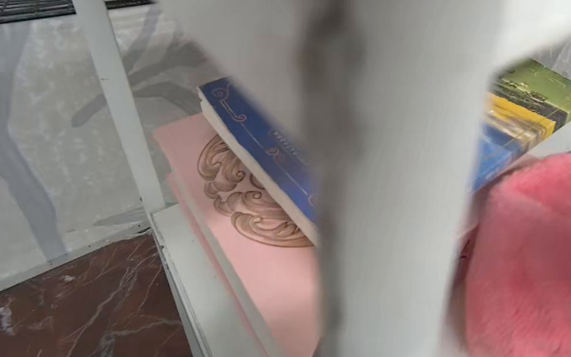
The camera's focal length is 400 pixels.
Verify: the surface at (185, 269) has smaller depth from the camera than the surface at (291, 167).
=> No
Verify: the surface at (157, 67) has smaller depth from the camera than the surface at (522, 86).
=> No
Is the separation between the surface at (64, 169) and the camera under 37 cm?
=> No
